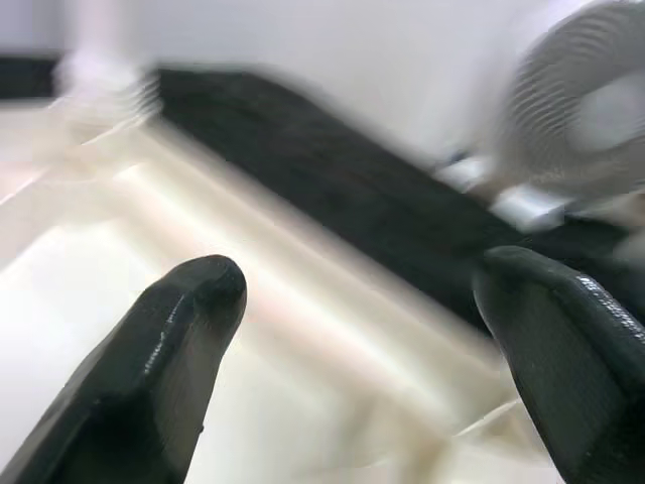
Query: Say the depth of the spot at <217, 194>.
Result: The spot at <217, 194> sits about 23 cm away.
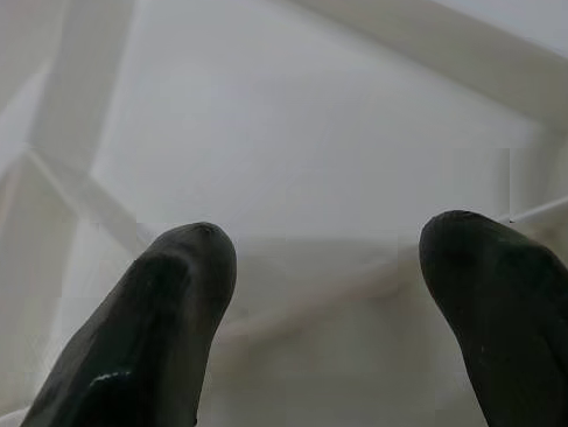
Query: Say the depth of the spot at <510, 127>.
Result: The spot at <510, 127> sits about 12 cm away.
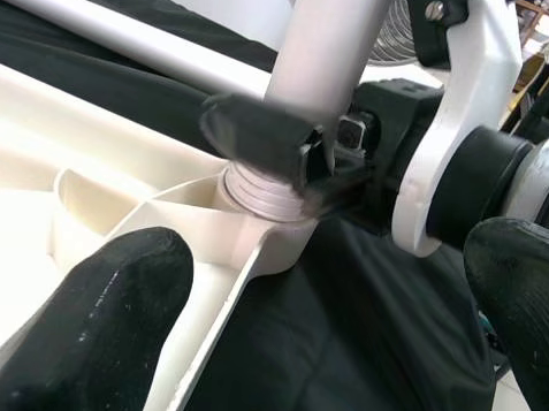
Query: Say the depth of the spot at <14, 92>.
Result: The spot at <14, 92> sits about 24 cm away.
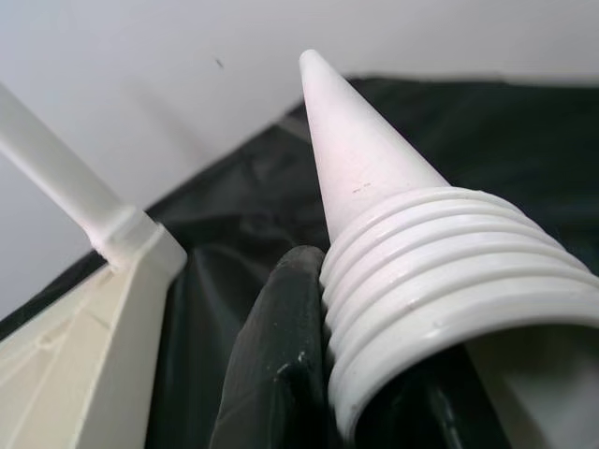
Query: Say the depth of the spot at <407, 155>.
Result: The spot at <407, 155> sits about 10 cm away.
